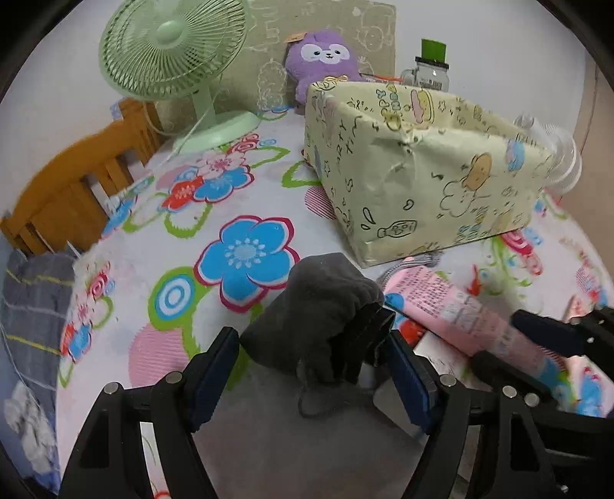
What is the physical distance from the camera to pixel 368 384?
11.6 centimetres

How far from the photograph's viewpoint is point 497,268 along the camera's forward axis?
152mm

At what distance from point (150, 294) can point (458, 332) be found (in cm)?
21.9

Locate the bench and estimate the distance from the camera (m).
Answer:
[246,199], 0.224 m

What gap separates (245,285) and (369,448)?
131 mm

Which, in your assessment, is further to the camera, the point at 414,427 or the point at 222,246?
the point at 222,246

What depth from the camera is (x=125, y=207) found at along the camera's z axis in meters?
0.250

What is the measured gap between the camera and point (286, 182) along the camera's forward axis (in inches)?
9.29

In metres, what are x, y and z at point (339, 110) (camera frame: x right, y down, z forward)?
(0.017, -0.090, 0.112)

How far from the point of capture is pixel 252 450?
0.096 meters

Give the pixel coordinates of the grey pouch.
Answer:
(323,319)

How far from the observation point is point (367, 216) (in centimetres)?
12.2

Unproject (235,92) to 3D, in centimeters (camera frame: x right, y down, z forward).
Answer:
(-16.3, -38.9, 39.4)

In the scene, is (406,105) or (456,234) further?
(406,105)

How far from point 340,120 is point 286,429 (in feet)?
0.566

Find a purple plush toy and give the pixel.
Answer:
(326, 58)

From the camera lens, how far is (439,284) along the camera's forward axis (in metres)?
0.132

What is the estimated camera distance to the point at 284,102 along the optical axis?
1.431 feet

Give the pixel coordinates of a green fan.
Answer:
(172, 58)

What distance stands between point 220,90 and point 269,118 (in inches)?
5.92
